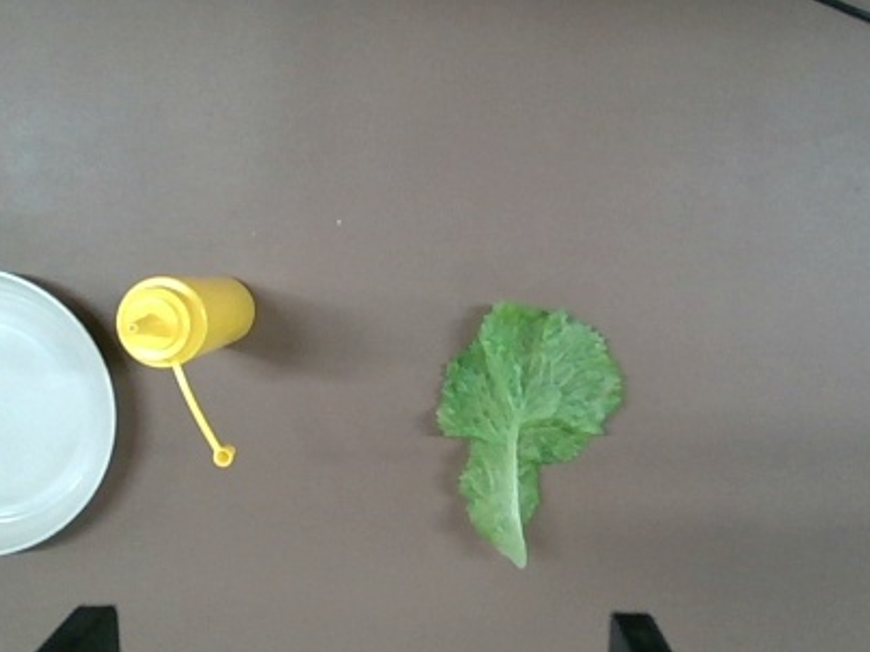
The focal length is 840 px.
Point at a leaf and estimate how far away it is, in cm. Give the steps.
Pixel: (534, 387)
Edge pixels: (466, 497), (573, 317)
Size in the image = √((573 − 466)² + (497 − 317)²) = 209 px
Real size ≈ 14.2 cm
Depth = focal length × real size / size in the image = 840 × 14.2 / 209 = 57.1 cm
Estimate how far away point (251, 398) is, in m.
0.582
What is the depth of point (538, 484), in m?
0.581
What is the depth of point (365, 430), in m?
0.583
